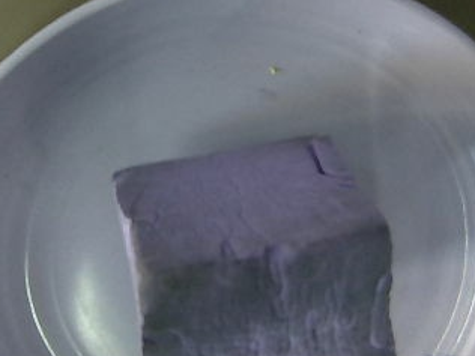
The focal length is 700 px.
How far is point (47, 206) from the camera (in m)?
0.22
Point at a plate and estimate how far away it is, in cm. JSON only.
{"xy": [214, 57], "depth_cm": 20.6}
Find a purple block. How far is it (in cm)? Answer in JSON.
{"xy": [260, 253], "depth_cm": 15.7}
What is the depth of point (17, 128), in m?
0.20
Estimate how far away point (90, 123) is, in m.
0.21
